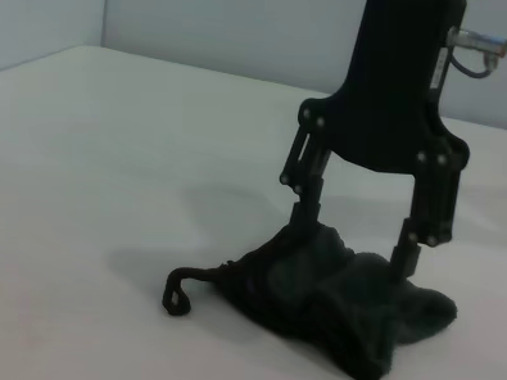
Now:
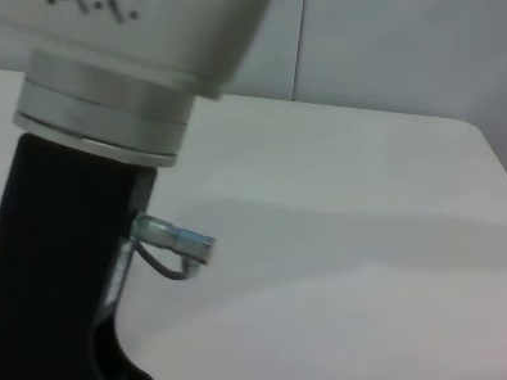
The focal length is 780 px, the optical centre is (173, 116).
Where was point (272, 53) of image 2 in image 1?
hidden
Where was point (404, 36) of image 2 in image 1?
out of view
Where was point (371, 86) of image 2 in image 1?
[496, 104]
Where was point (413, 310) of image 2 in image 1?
[503, 301]
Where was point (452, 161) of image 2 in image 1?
out of view
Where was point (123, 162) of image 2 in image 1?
moved
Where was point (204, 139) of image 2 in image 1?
hidden
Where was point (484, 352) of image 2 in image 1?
out of view
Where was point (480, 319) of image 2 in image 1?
out of view
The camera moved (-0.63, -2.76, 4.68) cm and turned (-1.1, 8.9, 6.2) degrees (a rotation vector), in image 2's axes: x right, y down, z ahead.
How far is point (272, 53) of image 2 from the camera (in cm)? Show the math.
Same point in image 1: hidden, so can't triangulate
Depth by eye ≈ 86.1 cm
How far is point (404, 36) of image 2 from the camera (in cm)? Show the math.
Same point in image 1: out of view, so can't triangulate
Depth by eye ≈ 83.1 cm
